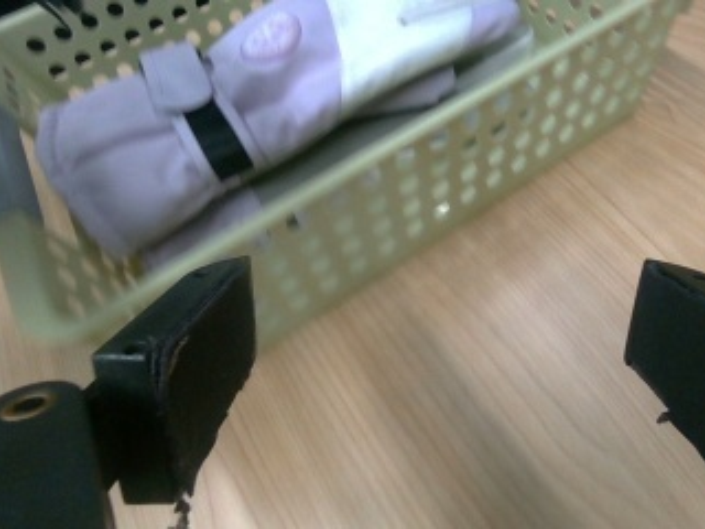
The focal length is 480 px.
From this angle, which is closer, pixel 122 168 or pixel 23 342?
pixel 122 168

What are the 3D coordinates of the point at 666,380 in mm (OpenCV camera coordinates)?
(56, 21, 81)

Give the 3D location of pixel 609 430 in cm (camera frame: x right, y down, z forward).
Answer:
(9.7, 6.3, 17.2)

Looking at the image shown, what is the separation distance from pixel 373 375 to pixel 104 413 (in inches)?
5.78

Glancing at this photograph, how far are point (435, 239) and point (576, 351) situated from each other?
81mm

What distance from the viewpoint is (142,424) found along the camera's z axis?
0.065 metres

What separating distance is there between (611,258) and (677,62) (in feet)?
0.478

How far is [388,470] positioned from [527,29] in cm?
23.7

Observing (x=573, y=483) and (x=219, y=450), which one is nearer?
(x=573, y=483)

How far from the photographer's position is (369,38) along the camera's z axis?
21.7 cm

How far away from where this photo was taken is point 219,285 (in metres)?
0.080

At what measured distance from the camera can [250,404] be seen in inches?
8.19

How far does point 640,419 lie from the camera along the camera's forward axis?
17.1 centimetres

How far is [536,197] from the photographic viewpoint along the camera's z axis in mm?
233

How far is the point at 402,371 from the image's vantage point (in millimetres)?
202

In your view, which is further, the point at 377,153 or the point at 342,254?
the point at 342,254

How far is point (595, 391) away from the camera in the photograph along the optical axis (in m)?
0.180

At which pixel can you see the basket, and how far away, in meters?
(457, 166), 0.193 meters
